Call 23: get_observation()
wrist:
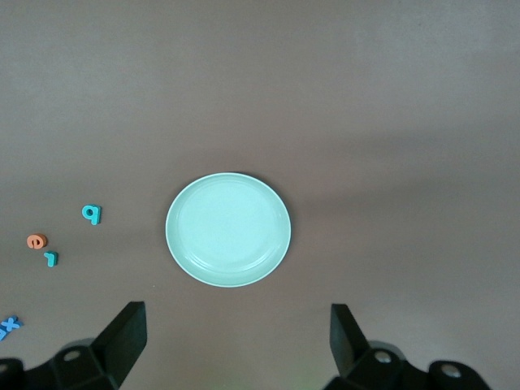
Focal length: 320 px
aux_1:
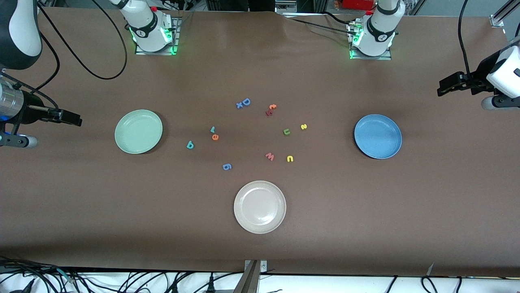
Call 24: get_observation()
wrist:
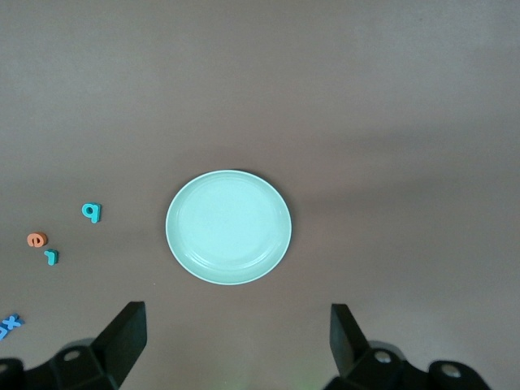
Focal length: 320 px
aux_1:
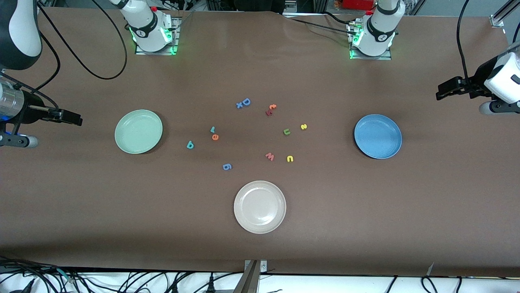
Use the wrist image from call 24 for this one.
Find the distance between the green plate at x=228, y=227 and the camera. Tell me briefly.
Roughly 52.0 centimeters from the viewpoint.

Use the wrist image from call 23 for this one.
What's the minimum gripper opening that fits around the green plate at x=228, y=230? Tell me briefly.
I'd put it at 19.9 centimeters.

